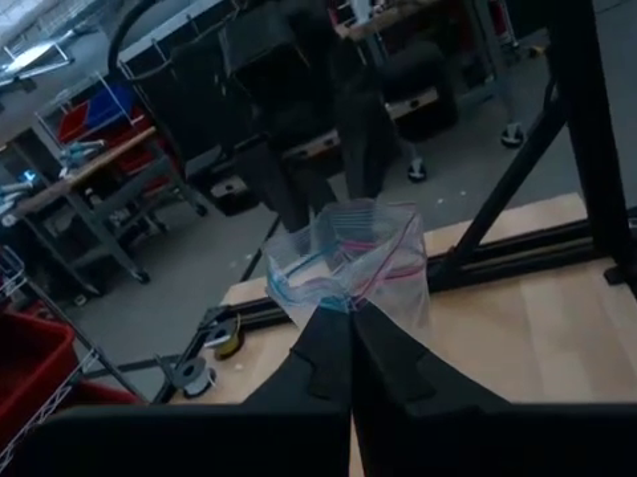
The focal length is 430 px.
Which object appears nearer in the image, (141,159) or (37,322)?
(37,322)

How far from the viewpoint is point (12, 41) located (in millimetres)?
5058

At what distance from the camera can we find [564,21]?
1.424ft

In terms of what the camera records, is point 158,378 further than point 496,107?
No

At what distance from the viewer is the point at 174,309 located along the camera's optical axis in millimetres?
2921

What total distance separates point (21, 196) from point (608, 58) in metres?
4.80

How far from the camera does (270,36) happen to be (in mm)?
250

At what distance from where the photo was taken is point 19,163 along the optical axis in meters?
4.57

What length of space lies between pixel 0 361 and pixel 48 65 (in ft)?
17.11

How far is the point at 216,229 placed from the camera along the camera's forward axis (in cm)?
394.3

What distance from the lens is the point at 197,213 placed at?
4.68 metres

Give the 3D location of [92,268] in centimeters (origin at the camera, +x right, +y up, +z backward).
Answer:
(-209.0, -27.6, -392.0)

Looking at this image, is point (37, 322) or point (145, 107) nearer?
point (37, 322)

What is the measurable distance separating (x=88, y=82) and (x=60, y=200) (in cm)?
211.8

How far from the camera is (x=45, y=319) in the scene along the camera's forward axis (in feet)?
4.58

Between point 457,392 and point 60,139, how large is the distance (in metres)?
5.69

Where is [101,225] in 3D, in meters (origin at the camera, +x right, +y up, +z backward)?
(-1.775, 0.103, -3.477)
